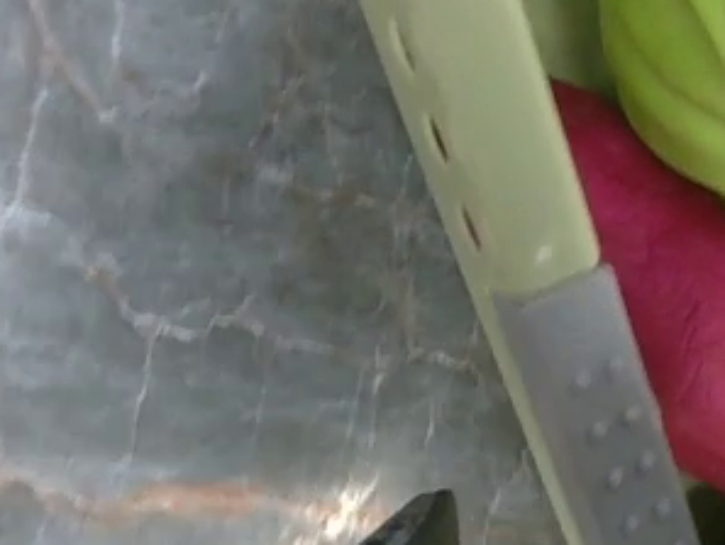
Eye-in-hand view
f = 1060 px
- What's the range from the camera to the surface at (386, 62) (inches)? Digits only.
= 7.3
- Which one is more in the foreground, the surface at (325, 228) or the surface at (706, 375)?
= surface at (706, 375)
- What's the spatial distance between the surface at (364, 252) and the surface at (386, 62) (inches)? Digits only.
= 1.3
